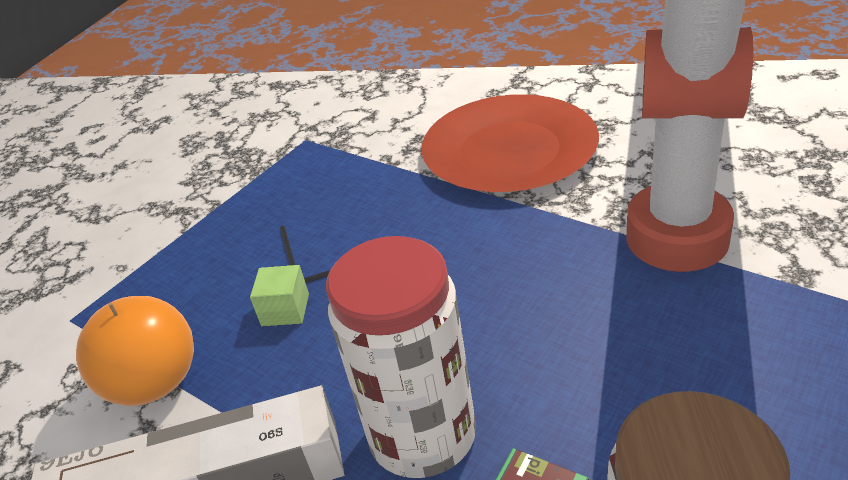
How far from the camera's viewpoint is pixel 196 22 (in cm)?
301.9

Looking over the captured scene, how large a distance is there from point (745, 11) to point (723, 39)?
2.26 m

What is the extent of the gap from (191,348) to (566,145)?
1.273 ft

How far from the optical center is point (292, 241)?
669 mm

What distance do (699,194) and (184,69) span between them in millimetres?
2465

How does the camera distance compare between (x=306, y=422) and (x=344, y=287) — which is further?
(x=306, y=422)

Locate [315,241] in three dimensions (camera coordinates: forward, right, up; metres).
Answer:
(0.664, -0.096, -0.001)

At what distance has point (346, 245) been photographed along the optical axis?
654mm

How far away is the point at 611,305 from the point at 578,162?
170 mm

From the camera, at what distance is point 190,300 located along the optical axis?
0.63 m

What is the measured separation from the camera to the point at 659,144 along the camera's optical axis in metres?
0.53

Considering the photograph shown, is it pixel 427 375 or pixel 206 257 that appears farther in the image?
pixel 206 257

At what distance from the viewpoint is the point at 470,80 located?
851 mm

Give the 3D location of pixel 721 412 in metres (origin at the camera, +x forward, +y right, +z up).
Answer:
(0.338, 0.134, -0.078)

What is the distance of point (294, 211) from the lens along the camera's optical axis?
0.70m

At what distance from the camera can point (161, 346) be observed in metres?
0.51

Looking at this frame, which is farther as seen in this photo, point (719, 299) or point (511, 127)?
point (511, 127)

